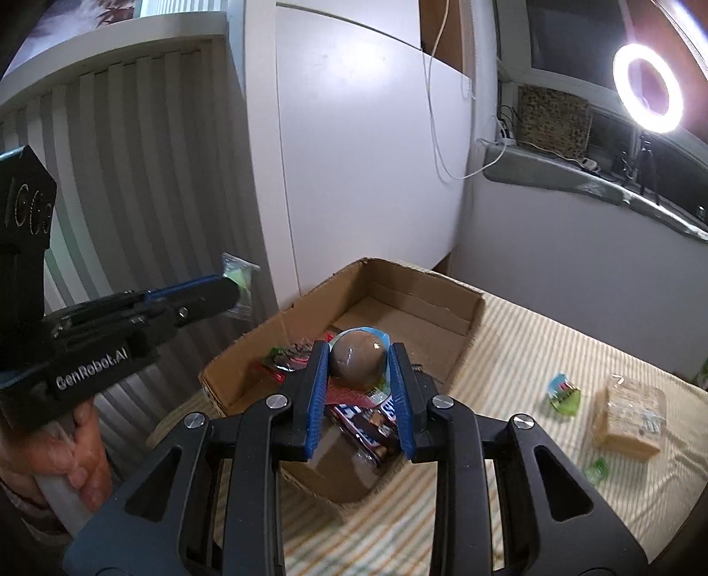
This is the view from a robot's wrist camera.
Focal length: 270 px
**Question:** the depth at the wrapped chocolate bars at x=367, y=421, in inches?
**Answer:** 7.3

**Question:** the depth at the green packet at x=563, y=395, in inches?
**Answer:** 7.9

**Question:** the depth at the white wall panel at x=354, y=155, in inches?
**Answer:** 13.0

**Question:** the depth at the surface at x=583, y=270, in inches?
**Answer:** 22.0

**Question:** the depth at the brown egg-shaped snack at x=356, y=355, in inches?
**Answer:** 4.4

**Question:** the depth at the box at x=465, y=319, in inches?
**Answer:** 11.7

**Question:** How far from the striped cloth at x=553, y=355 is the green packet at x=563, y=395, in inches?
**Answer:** 2.9

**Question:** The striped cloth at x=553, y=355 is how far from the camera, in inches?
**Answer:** 10.4

